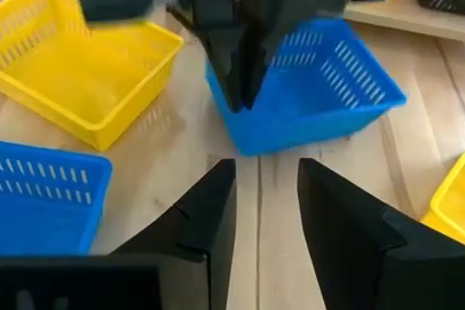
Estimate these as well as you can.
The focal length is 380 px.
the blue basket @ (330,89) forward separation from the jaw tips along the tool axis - 0.263 metres
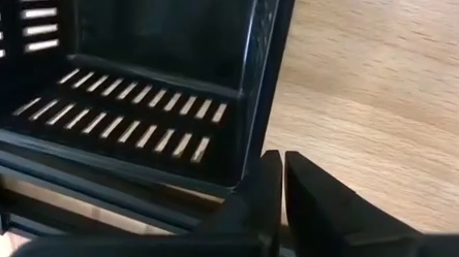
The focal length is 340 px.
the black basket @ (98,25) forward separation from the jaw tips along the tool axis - 0.110 metres
